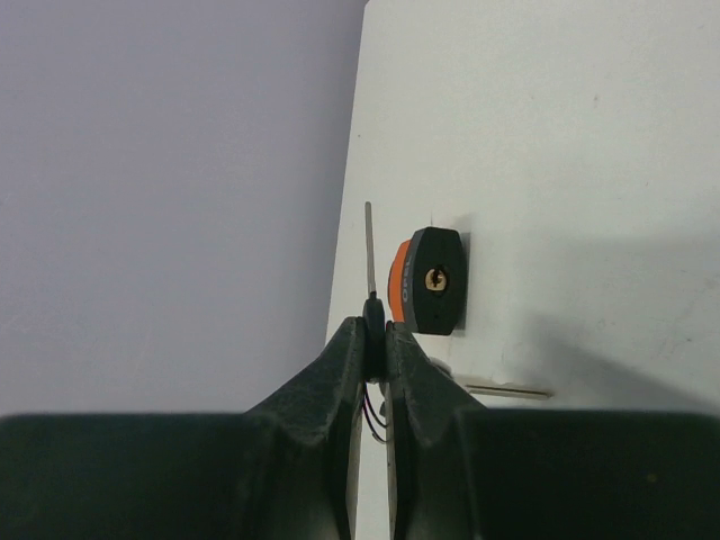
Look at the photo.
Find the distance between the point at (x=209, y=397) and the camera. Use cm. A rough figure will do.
Approximately 46 cm.
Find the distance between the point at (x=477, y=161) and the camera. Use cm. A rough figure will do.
Approximately 21 cm.
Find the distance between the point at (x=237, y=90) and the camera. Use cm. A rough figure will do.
Approximately 44 cm.
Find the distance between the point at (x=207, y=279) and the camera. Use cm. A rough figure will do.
Approximately 45 cm.
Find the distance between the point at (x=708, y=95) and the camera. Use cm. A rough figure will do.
Approximately 11 cm.
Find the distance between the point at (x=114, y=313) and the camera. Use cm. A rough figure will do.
Approximately 43 cm.
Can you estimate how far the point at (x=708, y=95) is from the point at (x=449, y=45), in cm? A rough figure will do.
Approximately 16 cm.
